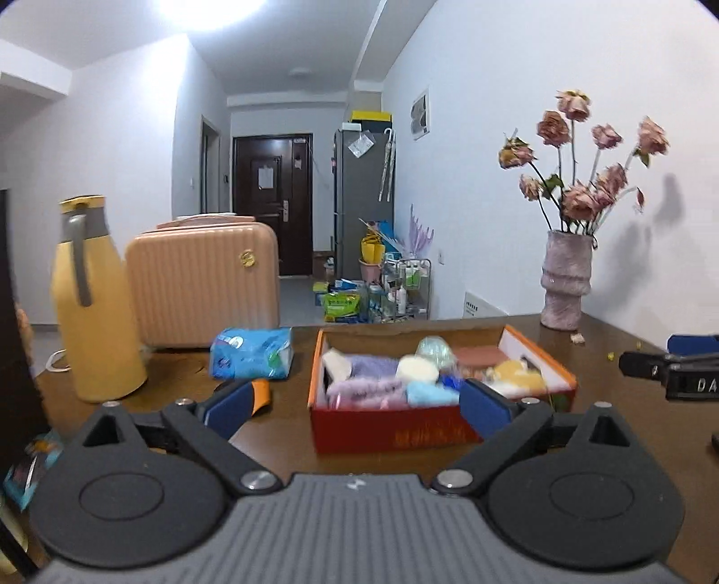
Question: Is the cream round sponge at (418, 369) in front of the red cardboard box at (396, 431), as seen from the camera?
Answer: no

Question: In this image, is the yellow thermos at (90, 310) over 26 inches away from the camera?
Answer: no

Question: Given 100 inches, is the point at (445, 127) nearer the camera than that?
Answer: yes

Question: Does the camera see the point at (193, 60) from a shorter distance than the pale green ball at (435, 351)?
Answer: no

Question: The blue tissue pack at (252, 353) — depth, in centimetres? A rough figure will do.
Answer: 51 centimetres

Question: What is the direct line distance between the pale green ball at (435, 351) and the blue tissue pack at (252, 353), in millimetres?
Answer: 284 millimetres

